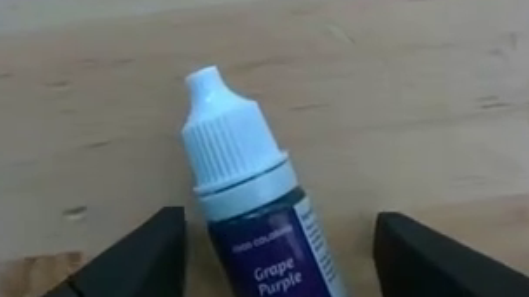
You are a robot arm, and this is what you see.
> Cutting away the image from the bottom up, is the white cap located at (235, 153) gone before the Grape Purple food-colouring bottle located at (263, 224)?
no
> If you scatter-plot the objects' pixel coordinates on matplotlib's default y-up axes without inverting them, which of the Grape Purple food-colouring bottle located at (263, 224) or the white cap located at (235, 153) is plotted lower?
the white cap
